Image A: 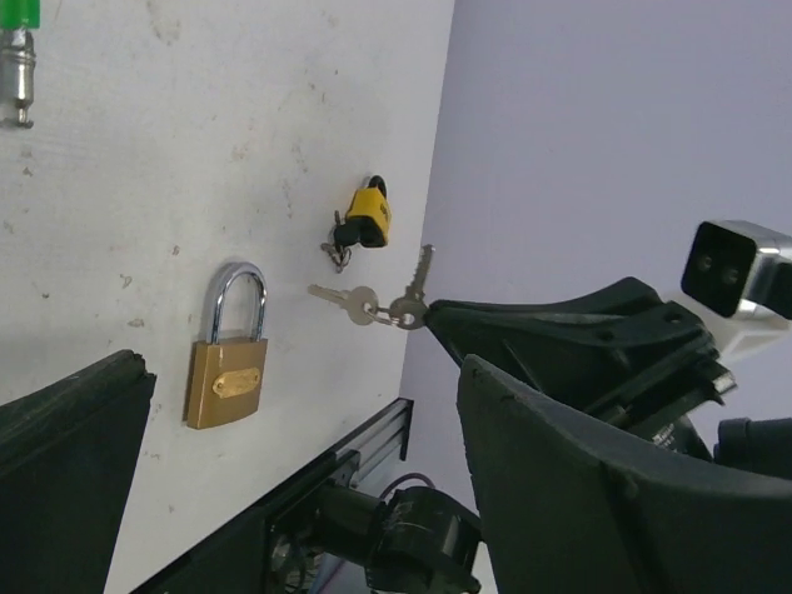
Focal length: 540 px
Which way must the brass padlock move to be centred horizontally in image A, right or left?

right

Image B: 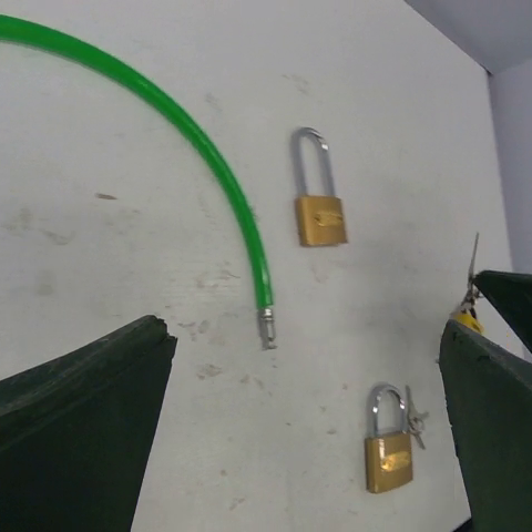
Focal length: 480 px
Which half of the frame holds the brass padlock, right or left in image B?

right

